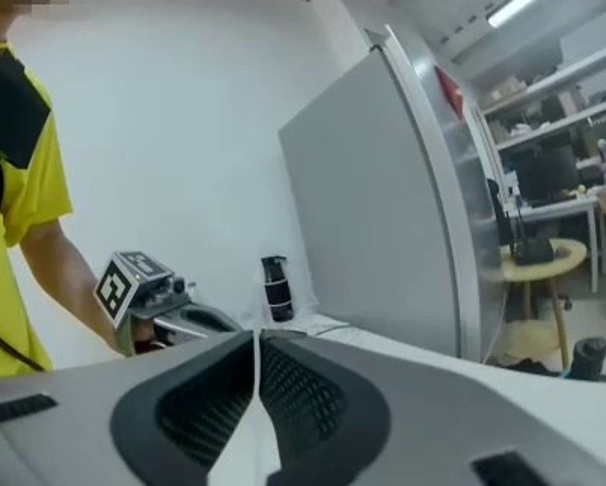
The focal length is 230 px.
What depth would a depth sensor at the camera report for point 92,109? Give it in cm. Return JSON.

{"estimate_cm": 57.5}

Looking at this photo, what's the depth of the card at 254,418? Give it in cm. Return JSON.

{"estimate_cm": 37.1}

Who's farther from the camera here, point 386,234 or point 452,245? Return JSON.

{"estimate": "point 386,234"}

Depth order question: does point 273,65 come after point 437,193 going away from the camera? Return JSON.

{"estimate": true}

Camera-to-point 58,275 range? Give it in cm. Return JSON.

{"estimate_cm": 22.2}

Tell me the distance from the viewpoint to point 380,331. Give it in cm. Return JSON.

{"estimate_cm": 67.0}

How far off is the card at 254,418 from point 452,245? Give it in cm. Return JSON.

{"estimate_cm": 52.7}

